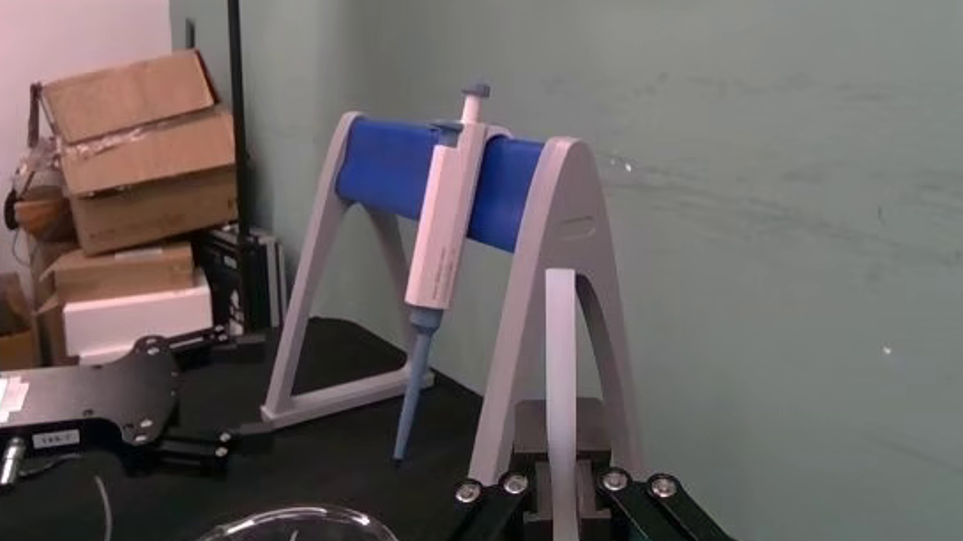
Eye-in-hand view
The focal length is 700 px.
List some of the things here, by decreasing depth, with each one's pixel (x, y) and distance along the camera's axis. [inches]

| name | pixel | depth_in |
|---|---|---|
| brown cardboard box | [145, 149] | 64.6 |
| brown cardboard box | [76, 276] | 61.7 |
| brown cardboard box | [48, 310] | 60.9 |
| white box | [101, 329] | 60.5 |
| blue and white pipette stand | [426, 190] | 20.0 |
| white pipette | [456, 161] | 17.1 |

